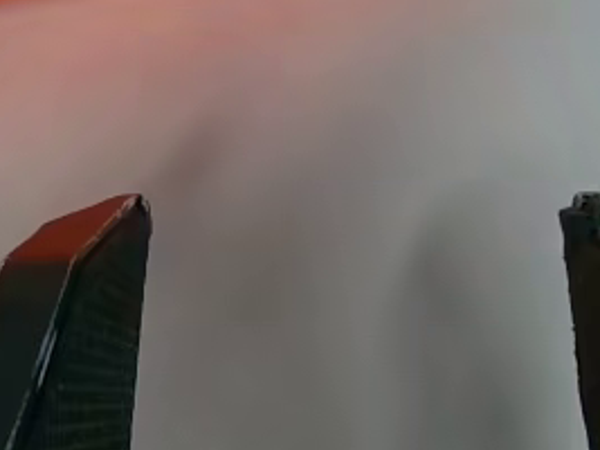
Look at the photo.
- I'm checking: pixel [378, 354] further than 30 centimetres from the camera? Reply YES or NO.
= NO
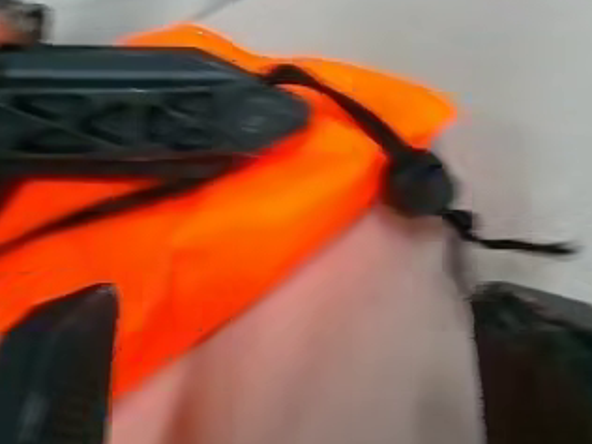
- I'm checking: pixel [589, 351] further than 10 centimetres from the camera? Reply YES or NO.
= NO
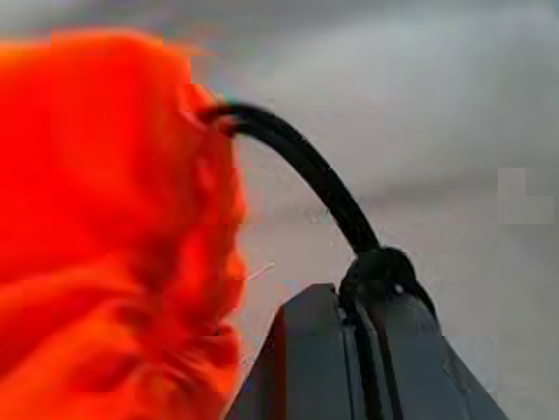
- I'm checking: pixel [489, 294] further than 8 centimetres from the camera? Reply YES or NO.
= YES
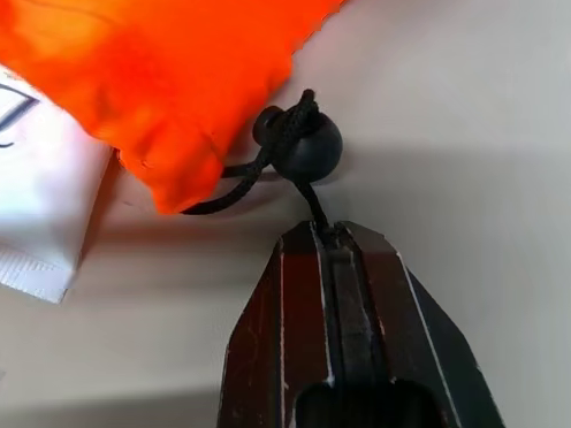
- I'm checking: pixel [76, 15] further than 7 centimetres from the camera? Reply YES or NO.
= YES
